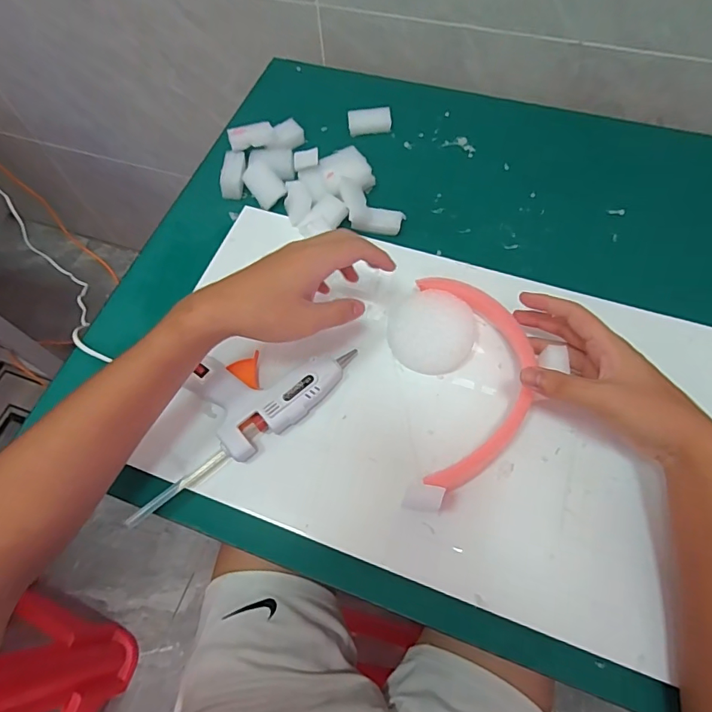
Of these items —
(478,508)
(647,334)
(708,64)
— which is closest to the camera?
(478,508)

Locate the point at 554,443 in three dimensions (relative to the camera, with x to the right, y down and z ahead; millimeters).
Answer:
(168, 74, 401)

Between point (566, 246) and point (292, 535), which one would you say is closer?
point (292, 535)

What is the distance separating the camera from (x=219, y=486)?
0.393 m

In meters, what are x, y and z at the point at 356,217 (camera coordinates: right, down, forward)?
(0.000, -0.148, 0.506)

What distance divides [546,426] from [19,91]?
1.301 meters

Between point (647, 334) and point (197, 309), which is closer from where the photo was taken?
point (197, 309)

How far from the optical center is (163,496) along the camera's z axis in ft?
1.257

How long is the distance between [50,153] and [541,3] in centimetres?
128.3

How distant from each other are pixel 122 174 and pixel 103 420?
1.281 metres

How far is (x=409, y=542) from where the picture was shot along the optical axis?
373 mm

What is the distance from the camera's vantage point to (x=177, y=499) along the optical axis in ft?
1.267

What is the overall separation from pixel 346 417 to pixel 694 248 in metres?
0.413

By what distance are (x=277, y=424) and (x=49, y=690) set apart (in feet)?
2.882

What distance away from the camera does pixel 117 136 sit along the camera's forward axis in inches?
42.25

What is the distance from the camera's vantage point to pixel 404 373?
0.433 m

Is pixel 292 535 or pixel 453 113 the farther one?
pixel 453 113

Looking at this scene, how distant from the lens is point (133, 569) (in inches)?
43.23

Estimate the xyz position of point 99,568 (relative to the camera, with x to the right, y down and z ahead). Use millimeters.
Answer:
(-610, 503, 1120)

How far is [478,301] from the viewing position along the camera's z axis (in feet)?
1.424

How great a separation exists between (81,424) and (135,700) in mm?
1023

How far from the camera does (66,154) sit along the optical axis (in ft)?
4.279

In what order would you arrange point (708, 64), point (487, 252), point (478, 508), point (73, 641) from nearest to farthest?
point (478, 508) → point (487, 252) → point (708, 64) → point (73, 641)
